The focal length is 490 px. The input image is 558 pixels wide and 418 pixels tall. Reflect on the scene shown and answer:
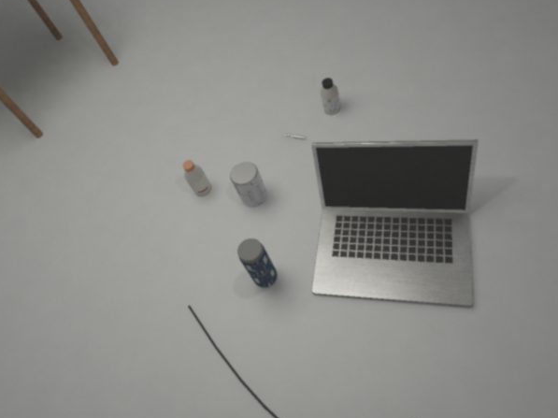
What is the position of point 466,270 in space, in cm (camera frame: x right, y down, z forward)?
(40.2, 13.2, 107.6)

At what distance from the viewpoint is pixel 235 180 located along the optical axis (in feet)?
3.99

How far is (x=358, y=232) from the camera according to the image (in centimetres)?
117.7

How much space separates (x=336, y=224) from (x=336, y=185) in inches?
3.96

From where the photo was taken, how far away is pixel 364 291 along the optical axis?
109.9 cm

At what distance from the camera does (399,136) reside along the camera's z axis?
4.299 ft

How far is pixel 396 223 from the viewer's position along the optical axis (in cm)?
116.8

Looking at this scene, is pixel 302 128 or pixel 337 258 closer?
pixel 337 258

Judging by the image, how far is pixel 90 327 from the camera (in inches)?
47.71

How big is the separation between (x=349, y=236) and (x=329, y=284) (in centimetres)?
13.1

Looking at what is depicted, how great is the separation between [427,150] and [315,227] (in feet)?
1.09

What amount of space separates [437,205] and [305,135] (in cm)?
42.6

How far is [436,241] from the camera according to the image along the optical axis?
3.684 ft

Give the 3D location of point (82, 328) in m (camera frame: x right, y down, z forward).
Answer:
(-0.495, 0.302, 1.215)

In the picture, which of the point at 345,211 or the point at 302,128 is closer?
the point at 345,211

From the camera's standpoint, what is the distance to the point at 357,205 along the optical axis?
3.927 ft

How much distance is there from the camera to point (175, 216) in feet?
4.38

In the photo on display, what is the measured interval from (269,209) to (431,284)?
1.432 feet

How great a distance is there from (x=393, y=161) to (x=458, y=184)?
150 mm

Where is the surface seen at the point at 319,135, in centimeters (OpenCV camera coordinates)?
(11.3, -20.7, 137.3)
